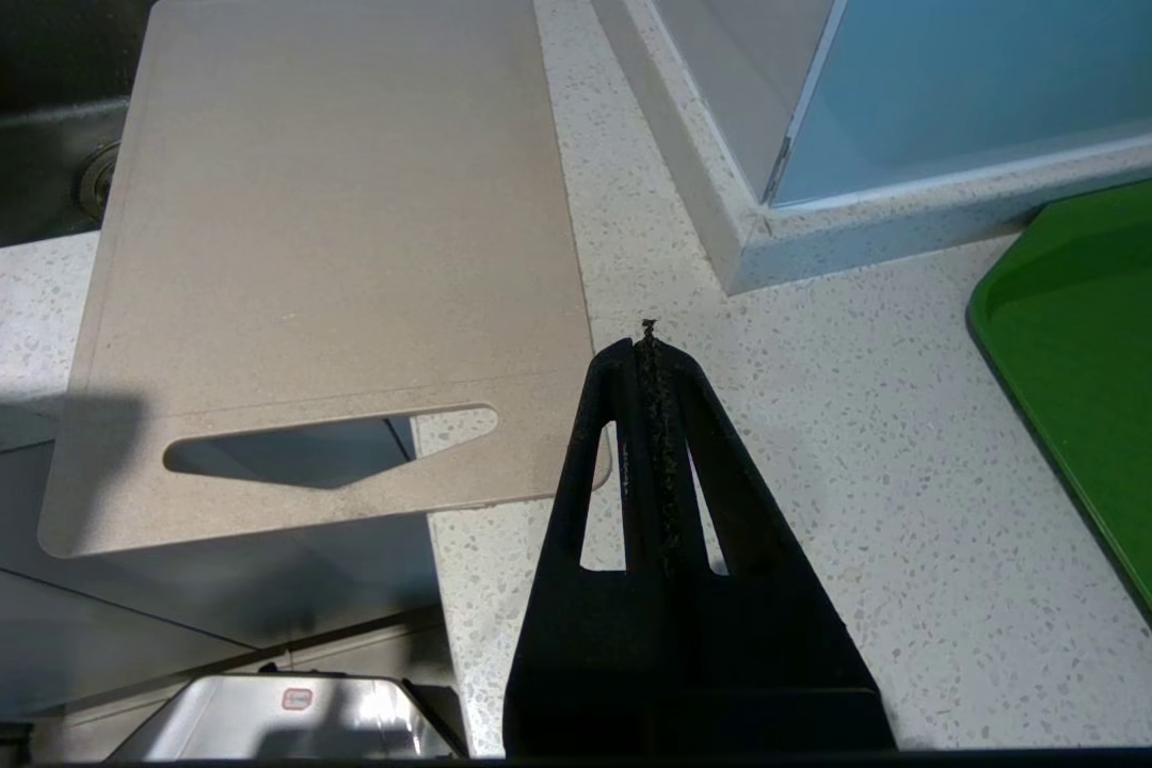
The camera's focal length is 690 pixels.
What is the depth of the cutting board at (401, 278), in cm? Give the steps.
Real size ≈ 25.3 cm
Endpoints: (92, 278), (580, 278)
Size in the image = 580 - 92 = 488 px
Depth = focal length × real size / size in the image = 690 × 25.3 / 488 = 35.8 cm
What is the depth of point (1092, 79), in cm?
30.8
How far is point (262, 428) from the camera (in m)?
0.317
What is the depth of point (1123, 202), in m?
0.361
